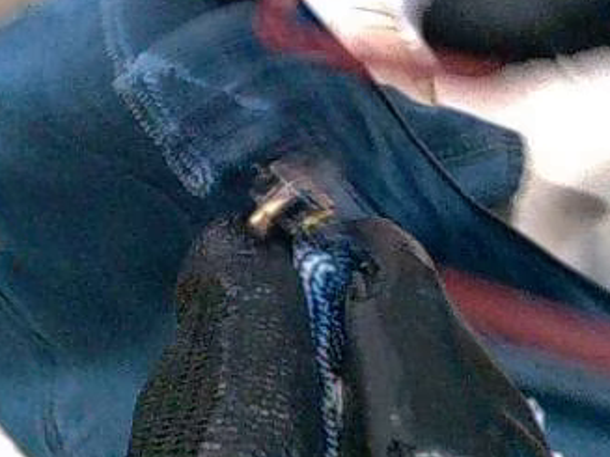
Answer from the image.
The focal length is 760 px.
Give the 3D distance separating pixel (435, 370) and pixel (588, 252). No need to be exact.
about 0.26 m
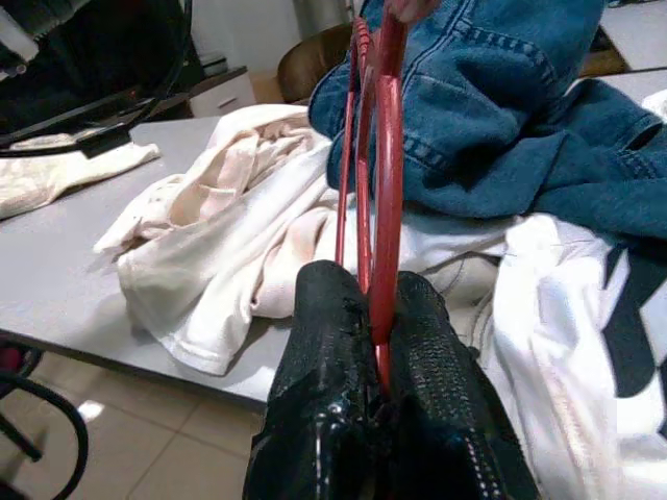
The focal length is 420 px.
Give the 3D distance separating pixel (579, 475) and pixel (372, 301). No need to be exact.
about 0.14 m
